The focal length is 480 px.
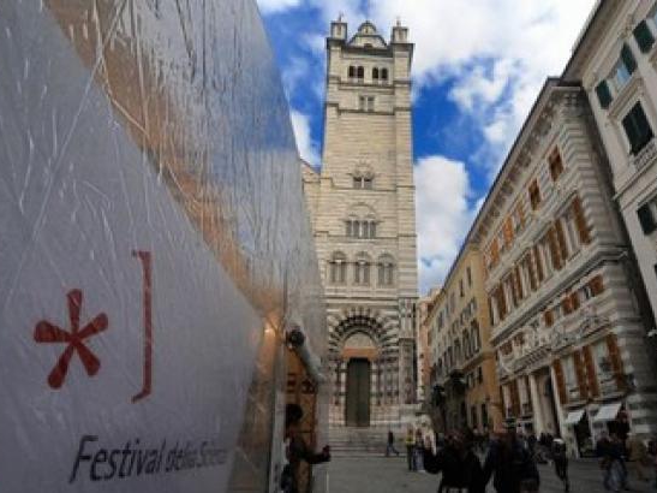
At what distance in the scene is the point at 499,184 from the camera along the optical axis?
20.9 m

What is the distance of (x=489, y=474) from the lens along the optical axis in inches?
213

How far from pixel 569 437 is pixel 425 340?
35.0 m

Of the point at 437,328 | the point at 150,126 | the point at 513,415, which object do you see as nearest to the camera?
the point at 150,126

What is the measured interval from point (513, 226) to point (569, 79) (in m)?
6.49

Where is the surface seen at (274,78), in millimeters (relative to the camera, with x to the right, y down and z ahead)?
(-460, -1428, 4088)

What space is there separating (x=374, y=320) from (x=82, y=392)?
87.7ft

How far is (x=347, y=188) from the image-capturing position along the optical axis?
30.1 metres

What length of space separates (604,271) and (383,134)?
2063 centimetres

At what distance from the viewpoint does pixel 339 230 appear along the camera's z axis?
29.1m

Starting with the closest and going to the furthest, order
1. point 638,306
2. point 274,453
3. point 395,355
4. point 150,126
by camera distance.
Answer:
point 150,126, point 274,453, point 638,306, point 395,355

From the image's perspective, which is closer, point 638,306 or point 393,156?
point 638,306

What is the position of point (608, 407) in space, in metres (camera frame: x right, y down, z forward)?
(7.75, 4.44, 13.32)

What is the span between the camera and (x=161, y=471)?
1692 mm

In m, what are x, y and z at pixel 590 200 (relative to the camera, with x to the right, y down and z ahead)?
(7.90, -1.39, 14.50)

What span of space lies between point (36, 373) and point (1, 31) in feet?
2.48

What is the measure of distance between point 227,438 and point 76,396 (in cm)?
150

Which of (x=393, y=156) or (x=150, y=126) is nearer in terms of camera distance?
(x=150, y=126)

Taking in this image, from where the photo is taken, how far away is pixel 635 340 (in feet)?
42.6

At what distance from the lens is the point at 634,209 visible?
42.9 ft

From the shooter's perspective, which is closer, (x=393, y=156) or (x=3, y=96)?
(x=3, y=96)

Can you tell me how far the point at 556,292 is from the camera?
53.7ft

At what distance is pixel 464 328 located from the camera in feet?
93.3
